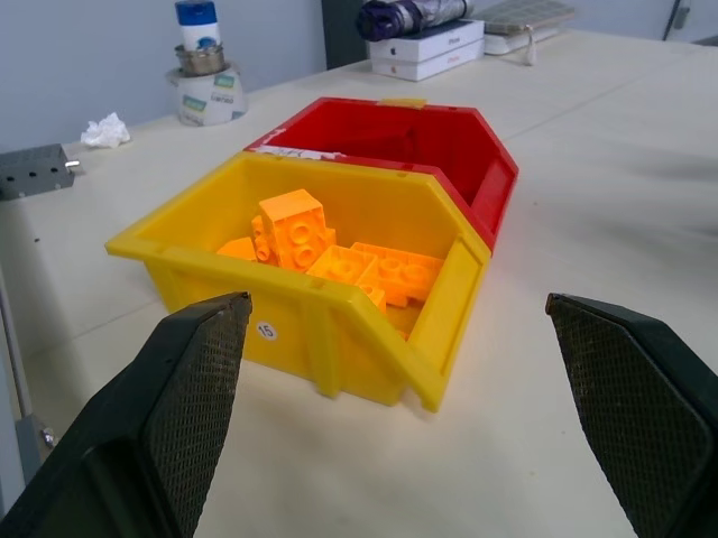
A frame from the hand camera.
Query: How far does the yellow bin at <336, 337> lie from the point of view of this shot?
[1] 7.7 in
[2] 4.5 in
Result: [1] 7.7 in
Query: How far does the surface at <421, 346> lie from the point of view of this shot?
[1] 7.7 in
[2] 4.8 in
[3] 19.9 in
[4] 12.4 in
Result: [1] 7.7 in
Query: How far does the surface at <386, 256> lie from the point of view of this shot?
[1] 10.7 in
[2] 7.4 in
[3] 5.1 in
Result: [1] 10.7 in
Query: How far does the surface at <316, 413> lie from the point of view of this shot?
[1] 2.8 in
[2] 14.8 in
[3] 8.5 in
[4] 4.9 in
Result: [3] 8.5 in
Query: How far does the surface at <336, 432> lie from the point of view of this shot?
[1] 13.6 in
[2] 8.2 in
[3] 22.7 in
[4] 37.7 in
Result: [2] 8.2 in
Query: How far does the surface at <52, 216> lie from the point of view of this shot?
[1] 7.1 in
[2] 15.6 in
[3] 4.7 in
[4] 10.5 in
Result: [2] 15.6 in
